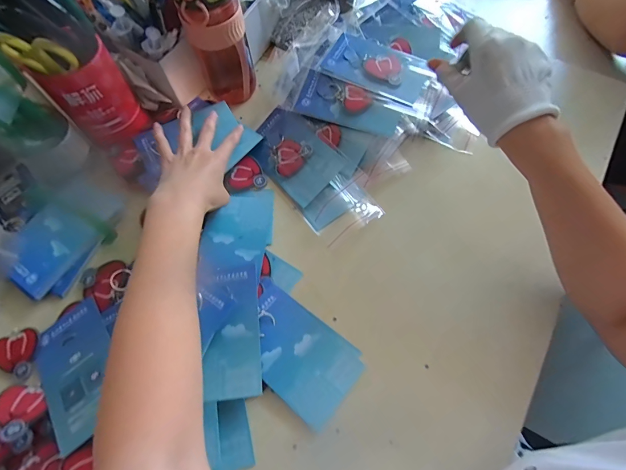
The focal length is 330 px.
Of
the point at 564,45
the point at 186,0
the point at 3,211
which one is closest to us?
the point at 186,0

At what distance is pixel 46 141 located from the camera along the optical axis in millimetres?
392

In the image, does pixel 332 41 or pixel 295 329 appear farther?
pixel 332 41

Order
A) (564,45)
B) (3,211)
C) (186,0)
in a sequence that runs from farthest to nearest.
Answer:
1. (564,45)
2. (3,211)
3. (186,0)

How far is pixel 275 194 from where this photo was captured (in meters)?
0.432

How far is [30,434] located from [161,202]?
257 mm

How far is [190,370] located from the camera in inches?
9.60

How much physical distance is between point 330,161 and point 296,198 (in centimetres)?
6.5

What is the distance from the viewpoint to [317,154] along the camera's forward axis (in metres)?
0.429

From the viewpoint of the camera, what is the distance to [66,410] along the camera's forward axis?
32.2 centimetres

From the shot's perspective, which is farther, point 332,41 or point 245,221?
point 332,41

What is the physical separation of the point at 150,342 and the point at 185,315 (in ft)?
0.110

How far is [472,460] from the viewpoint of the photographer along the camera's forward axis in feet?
1.068

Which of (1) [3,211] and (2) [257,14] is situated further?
(2) [257,14]

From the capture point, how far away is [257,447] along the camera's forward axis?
0.322 meters

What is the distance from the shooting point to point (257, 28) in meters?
0.504

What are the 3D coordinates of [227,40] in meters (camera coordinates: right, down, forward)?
(-0.105, -0.239, 0.407)

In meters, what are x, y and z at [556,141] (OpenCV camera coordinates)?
(0.211, -0.081, 0.287)

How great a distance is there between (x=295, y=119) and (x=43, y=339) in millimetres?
388

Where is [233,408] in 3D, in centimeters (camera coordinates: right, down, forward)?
(-7.8, 17.1, 32.7)

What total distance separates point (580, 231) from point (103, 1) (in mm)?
589

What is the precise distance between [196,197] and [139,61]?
270mm

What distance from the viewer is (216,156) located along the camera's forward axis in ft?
1.263
